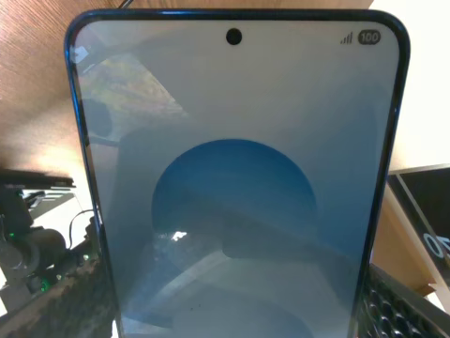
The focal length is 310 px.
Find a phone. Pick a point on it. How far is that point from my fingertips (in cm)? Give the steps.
Where the fingertips would meet: at (238, 277), depth ~ 9.5 cm
Phone: at (237, 101), depth ~ 7.1 cm
Ahead = object depth - fingertip depth = 7.1 - 9.5 = -2.4 cm
Right of the fingertips ~ 0.0 cm
Down from the fingertips ~ -4.9 cm
Total distance = sqrt(ahead**2 + right**2 + down**2) = sqrt((-2.4)**2 + 0.0**2 + (-4.9)**2) = 5.5 cm
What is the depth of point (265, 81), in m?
0.069
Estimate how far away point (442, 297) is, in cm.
99.6
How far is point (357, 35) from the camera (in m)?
0.066
